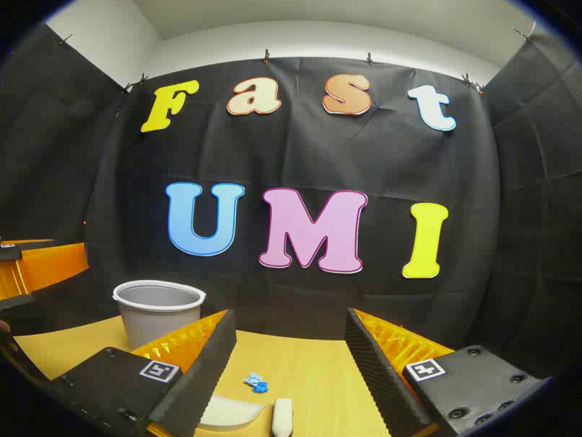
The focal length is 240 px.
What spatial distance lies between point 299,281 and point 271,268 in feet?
0.342

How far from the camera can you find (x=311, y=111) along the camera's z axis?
79.9cm

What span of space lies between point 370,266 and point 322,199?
0.302 metres

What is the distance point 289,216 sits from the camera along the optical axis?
29.46 inches

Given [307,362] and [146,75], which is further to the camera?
[146,75]

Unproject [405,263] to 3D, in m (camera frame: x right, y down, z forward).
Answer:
(0.398, 0.179, 0.716)

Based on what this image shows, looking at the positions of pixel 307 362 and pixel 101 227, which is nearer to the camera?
pixel 307 362

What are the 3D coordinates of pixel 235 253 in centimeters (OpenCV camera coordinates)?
(-18.9, 13.5, 76.5)

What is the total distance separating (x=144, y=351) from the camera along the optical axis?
7.6 cm

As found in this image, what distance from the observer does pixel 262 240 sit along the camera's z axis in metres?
0.760

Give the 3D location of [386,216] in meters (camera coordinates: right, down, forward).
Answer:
(0.323, -0.007, 0.730)

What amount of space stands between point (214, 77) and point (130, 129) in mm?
499

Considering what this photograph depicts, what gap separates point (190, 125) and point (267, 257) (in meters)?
0.678

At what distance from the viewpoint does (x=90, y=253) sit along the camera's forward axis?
2.588ft

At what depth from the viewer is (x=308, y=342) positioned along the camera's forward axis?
2.342 feet

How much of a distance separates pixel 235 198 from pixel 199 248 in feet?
0.796

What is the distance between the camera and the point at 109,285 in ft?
2.512

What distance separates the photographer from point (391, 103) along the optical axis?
31.28 inches

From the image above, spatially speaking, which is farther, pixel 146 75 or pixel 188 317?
pixel 146 75

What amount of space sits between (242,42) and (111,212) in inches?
48.85

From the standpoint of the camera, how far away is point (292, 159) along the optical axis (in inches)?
30.50
